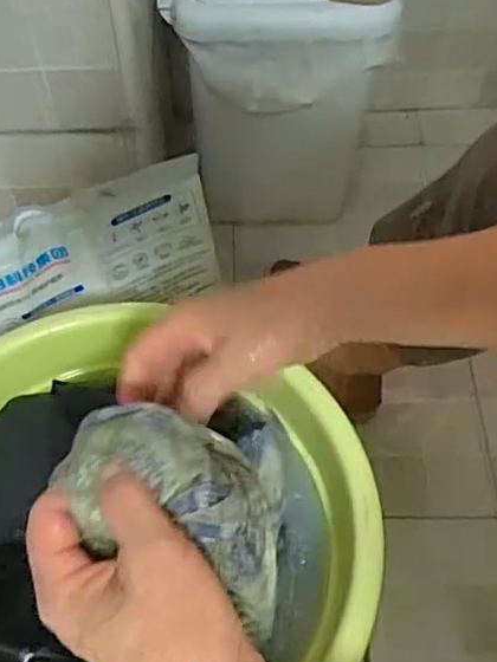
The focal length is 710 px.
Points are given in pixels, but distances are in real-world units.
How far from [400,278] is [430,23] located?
84.8 cm

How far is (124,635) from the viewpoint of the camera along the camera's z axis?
0.835 ft

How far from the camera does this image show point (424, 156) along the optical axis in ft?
3.558

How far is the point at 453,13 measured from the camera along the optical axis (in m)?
1.084

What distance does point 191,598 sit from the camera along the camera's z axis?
261mm

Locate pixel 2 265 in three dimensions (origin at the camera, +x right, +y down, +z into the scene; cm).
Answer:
(-23.8, -6.3, 67.9)

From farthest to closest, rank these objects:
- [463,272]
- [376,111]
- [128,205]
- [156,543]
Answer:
[376,111] > [128,205] > [463,272] > [156,543]

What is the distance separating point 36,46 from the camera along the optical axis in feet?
2.140

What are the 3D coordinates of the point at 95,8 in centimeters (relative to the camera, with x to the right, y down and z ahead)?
(-13.6, -28.5, 63.3)

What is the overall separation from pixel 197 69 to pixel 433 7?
453mm

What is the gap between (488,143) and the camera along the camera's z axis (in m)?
0.544

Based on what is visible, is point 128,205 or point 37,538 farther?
point 128,205

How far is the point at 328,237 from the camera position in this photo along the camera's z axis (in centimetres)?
106.8

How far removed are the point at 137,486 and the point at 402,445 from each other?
612 millimetres

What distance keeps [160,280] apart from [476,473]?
16.74 inches

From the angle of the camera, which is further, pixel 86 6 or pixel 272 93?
pixel 272 93

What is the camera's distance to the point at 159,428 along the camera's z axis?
33.1 centimetres

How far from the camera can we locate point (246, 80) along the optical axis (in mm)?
821

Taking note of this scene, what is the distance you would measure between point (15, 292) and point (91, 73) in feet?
0.734

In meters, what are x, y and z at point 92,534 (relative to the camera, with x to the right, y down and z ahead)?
(-0.068, 0.089, 0.302)

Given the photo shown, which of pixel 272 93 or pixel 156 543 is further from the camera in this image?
pixel 272 93

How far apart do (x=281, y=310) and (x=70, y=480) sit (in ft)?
0.486

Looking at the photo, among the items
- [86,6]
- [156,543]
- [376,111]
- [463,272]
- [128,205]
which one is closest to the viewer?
[156,543]
